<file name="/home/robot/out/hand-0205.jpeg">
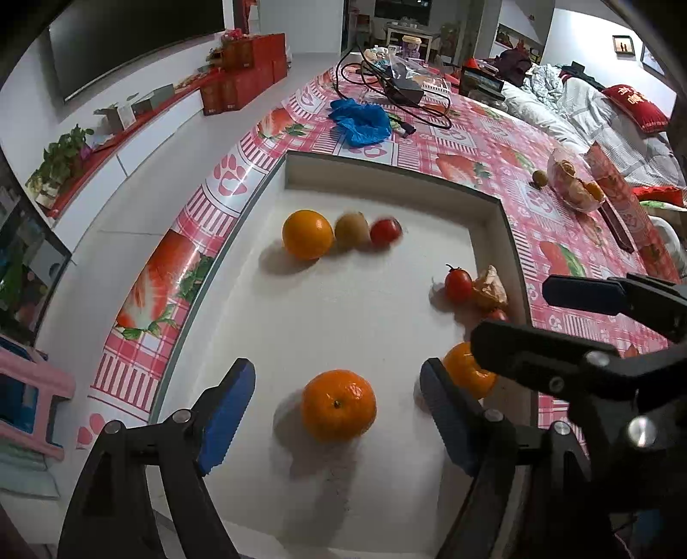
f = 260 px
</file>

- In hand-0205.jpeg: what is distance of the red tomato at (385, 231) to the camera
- 7 inches
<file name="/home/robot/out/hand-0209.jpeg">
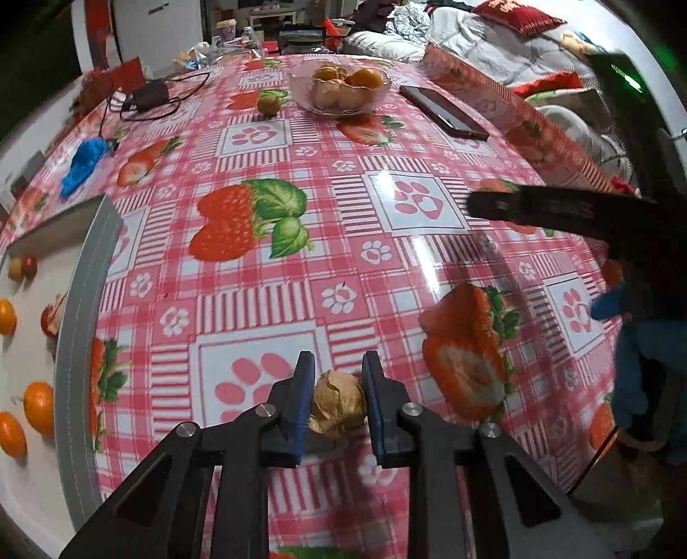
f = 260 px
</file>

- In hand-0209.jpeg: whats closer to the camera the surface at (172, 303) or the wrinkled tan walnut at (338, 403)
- The wrinkled tan walnut at (338, 403)
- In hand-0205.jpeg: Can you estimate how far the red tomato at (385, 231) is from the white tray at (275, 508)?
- 8 inches
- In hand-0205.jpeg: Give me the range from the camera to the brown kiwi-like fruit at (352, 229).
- 7 inches
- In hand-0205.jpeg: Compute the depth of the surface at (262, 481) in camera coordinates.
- 5 inches
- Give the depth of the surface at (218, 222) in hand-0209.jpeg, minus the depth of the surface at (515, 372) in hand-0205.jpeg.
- 4 inches
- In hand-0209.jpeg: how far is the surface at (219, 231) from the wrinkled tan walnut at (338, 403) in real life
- 5 inches
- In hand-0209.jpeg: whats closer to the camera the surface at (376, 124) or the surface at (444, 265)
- The surface at (444, 265)
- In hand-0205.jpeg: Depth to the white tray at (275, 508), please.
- 4 inches
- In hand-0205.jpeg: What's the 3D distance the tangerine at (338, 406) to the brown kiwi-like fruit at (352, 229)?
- 5 inches
